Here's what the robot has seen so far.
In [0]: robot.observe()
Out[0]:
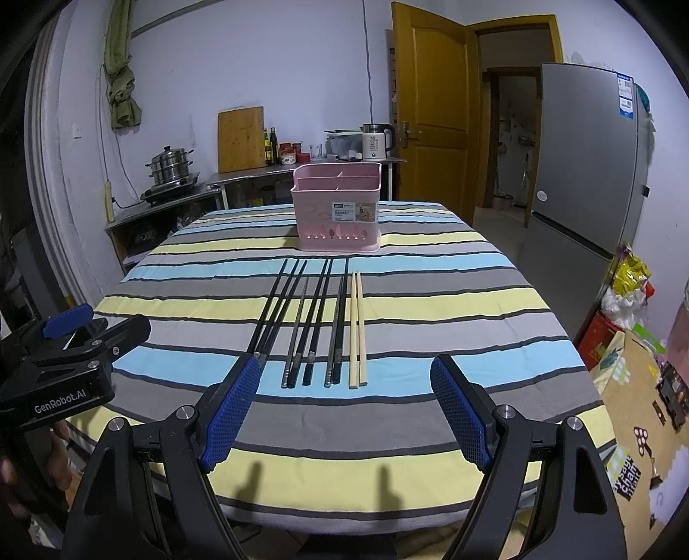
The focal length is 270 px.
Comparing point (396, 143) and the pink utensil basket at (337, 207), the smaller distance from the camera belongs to the pink utensil basket at (337, 207).
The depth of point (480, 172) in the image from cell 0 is 2805 millimeters.
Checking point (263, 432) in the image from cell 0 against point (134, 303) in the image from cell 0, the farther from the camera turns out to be point (134, 303) in the image from cell 0.
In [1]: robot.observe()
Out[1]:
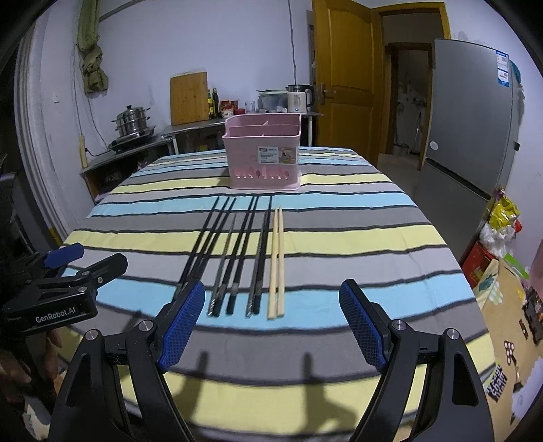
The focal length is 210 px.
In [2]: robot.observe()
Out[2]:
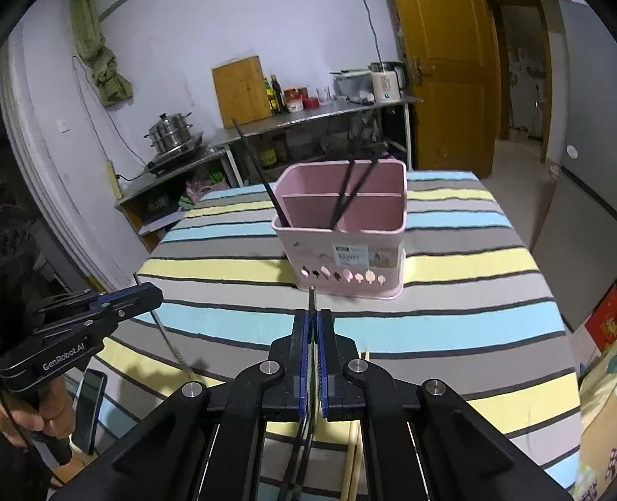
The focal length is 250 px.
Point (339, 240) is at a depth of 256 millimeters.
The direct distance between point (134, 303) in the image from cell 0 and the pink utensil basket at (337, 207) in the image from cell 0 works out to 383 millimeters.
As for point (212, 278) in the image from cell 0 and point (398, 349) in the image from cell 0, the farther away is point (212, 278) in the image from cell 0.
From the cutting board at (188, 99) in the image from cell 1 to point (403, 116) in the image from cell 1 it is 3474 millimeters.
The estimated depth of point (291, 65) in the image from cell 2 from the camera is 1275 millimeters.
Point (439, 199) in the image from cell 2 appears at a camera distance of 430 millimeters.
